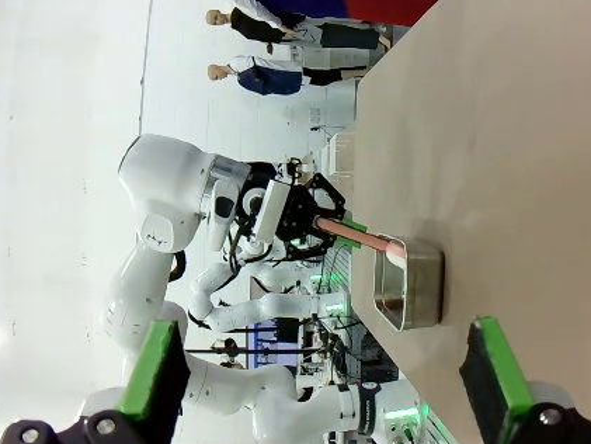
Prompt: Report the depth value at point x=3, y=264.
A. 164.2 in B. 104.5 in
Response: A

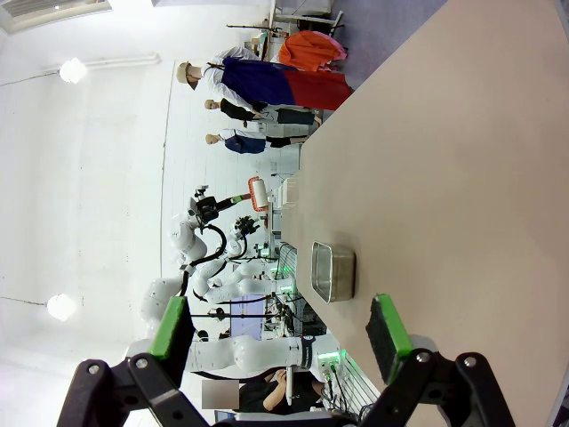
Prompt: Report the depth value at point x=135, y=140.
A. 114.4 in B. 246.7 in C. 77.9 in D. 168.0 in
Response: D

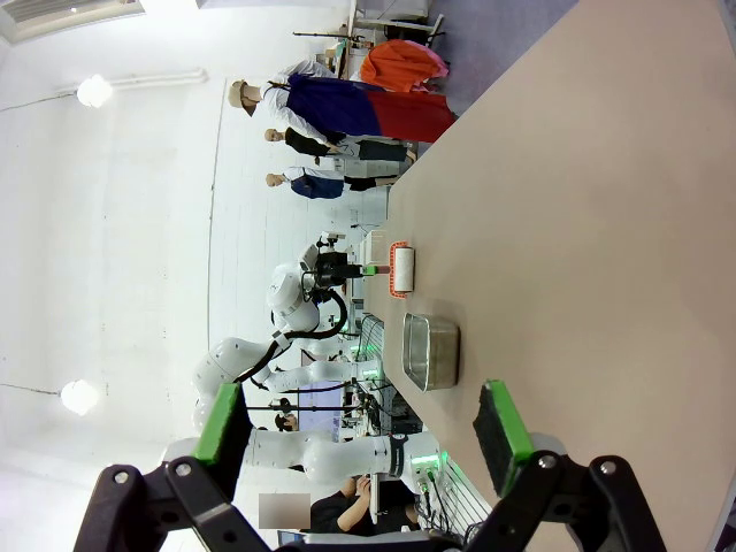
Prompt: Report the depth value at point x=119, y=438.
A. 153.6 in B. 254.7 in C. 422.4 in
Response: A

